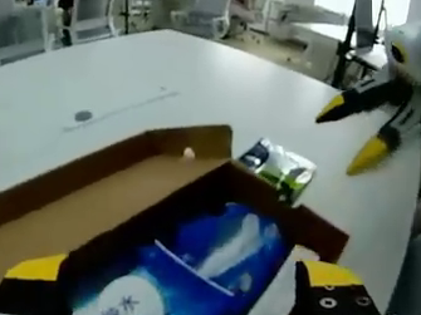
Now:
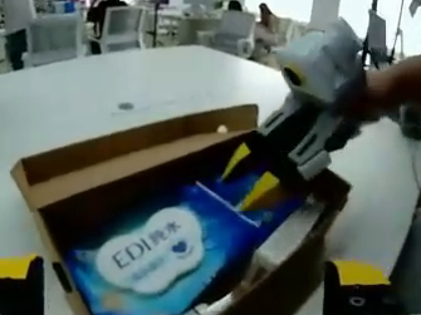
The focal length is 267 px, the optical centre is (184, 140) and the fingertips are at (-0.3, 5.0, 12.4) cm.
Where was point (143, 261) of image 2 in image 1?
out of view
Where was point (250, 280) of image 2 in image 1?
out of view
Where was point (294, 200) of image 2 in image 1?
[276, 258]
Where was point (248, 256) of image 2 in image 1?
out of view
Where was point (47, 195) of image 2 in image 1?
out of view
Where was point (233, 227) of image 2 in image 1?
[201, 299]
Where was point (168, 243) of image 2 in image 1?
out of view
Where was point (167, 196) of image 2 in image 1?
[122, 261]
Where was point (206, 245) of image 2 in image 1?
out of view
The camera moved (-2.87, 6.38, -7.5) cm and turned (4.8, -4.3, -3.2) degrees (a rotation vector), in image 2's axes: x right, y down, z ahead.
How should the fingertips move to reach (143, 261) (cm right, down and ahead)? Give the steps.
Same point in image 1: out of view, so can't triangulate
Estimated depth ≈ 22.5 cm
Right of the camera ≈ -3.8 cm
Down from the camera ≈ 11.1 cm
From the fingertips = (right, down, depth) − fingertips = (-3.8, 11.1, 22.5) − (-0.3, 5.0, 12.4) = (-3.5, 6.1, 10.1) cm
Would closing now pinch that exact spot? no
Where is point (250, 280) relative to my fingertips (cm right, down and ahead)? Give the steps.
Same point in image 1: out of view, so can't triangulate
Estimated depth ≈ 22.9 cm
Right of the camera ≈ 6.4 cm
Down from the camera ≈ 13.7 cm
From the fingertips = (right, down, depth) − fingertips = (6.4, 13.7, 22.9) − (-0.3, 5.0, 12.4) = (6.7, 8.7, 10.5) cm
Would closing now pinch that exact spot? no
